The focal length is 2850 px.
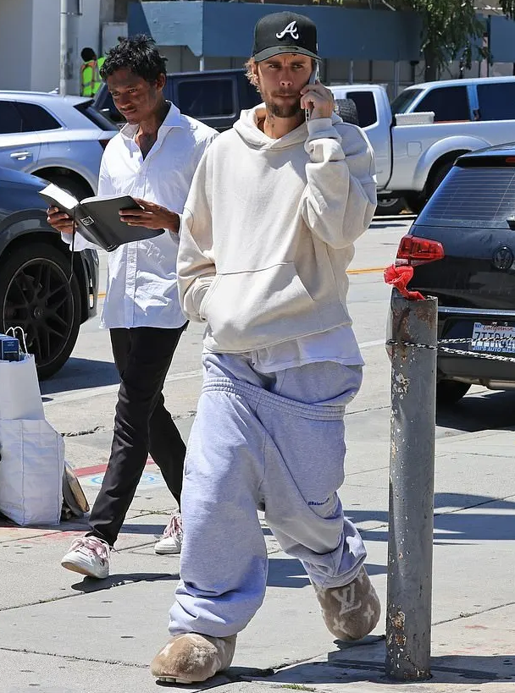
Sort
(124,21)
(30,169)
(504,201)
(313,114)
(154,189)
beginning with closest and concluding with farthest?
(313,114) → (154,189) → (504,201) → (30,169) → (124,21)

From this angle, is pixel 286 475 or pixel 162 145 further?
pixel 162 145

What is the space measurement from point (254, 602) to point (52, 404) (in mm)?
10085

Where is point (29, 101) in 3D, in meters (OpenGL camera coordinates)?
(-2.93, 3.14, -36.56)

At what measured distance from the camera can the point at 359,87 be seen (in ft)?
150

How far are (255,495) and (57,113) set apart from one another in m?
28.4

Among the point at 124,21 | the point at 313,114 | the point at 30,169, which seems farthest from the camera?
the point at 124,21

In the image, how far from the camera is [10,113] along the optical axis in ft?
119

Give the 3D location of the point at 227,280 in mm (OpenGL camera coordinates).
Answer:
(-89, 194, -8383)

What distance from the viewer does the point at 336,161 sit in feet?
26.6

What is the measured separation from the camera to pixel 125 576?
36.2 feet

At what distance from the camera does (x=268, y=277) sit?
27.0ft

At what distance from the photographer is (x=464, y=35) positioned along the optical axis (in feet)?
231

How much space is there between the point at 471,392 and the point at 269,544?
8.40 m

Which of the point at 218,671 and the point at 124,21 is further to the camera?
the point at 124,21

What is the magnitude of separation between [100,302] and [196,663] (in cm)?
1933

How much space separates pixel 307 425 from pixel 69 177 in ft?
93.7

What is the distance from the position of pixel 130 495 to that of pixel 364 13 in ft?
191

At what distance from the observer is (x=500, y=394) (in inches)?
796

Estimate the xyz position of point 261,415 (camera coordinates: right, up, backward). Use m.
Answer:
(0.01, -0.20, -8.32)

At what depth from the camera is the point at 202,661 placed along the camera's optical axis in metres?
8.09

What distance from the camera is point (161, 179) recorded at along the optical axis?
11.2 meters

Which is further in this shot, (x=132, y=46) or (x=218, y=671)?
(x=132, y=46)
